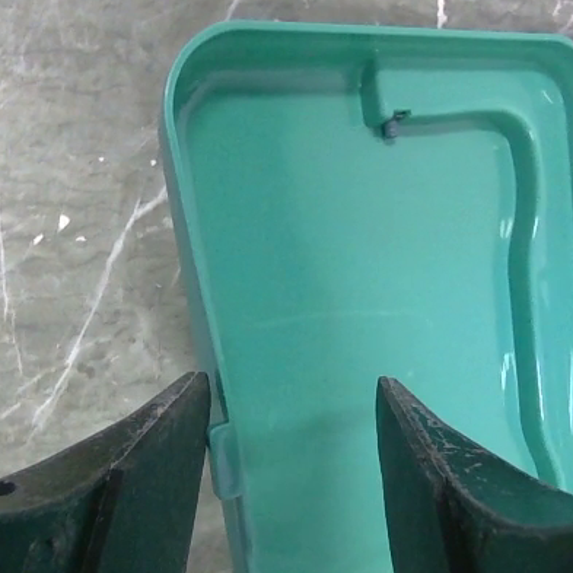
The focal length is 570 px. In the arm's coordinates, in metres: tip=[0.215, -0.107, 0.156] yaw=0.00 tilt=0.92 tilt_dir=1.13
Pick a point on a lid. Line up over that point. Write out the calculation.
Lid: at (365, 328)
Where the gripper would land: (310, 384)
Error right in the picture ≈ 0.016 m
Error up in the picture ≈ 0.014 m
Picture right, in the arm's axes = (cos(yaw), sin(yaw)) = (cos(0.00), sin(0.00)) = (1.000, 0.000)
Picture up, in the arm's axes = (-sin(yaw), cos(yaw)) = (0.000, 1.000)
Move = error right × picture right + error up × picture up = 0.016 × (1.000, 0.000) + 0.014 × (0.000, 1.000) = (0.016, 0.014) m
Target = tip + move = (0.215, -0.107) + (0.016, 0.014) = (0.231, -0.093) m
Distance to move = √(0.016² + 0.014²) = 0.021 m
Lined up before the move (within 0.02 m)? 0.021 ≥ 0.02, so no
